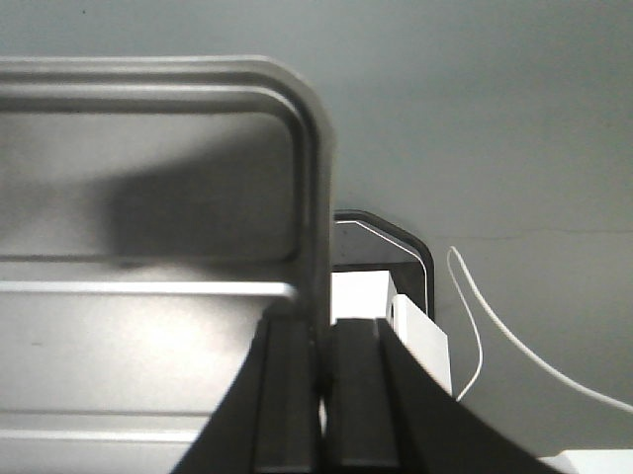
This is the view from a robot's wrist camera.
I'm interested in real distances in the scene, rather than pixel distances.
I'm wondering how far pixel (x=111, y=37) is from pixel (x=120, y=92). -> approx. 1269mm
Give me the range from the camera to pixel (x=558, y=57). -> approx. 904mm
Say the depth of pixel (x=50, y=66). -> approx. 121mm
